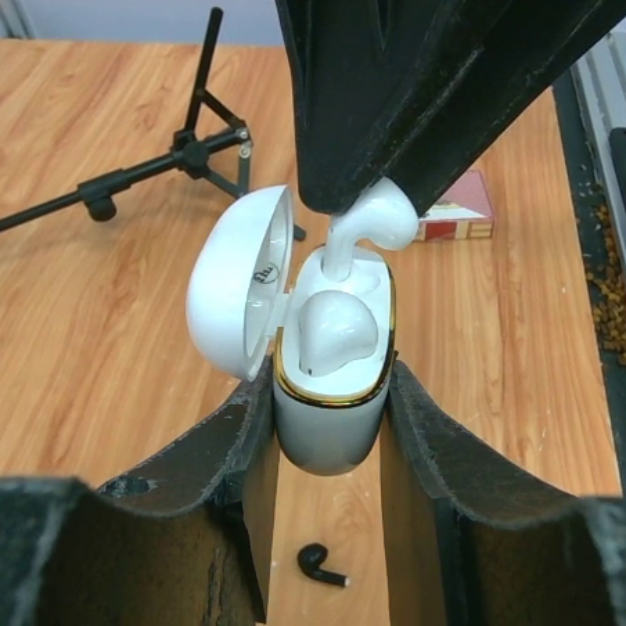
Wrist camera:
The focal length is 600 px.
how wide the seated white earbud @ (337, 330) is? approx. 15 millimeters
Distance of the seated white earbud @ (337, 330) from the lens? approx. 110 millimeters
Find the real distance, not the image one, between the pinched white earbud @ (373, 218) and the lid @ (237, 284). approx. 36 millimeters
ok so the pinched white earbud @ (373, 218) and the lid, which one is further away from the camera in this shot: the pinched white earbud
